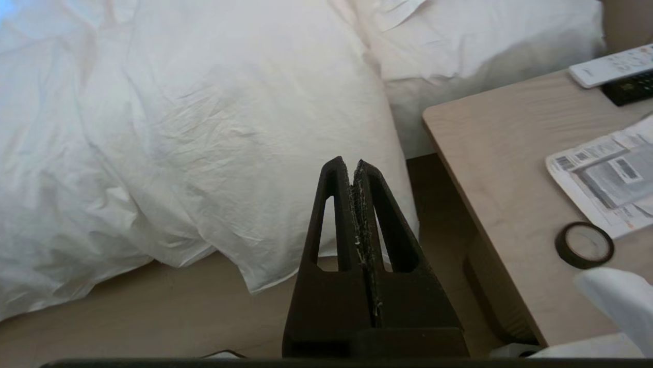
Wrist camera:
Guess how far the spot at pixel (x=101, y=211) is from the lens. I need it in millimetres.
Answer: 597 mm
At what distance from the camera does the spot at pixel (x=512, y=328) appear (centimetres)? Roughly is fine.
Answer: 70 cm
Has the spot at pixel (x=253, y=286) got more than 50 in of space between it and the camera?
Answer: no
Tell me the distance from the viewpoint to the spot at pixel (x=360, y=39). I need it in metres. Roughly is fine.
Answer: 0.47 m
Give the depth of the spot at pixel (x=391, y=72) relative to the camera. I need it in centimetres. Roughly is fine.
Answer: 56 cm
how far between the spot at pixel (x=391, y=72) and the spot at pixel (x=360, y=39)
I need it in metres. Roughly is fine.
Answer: 0.11 m
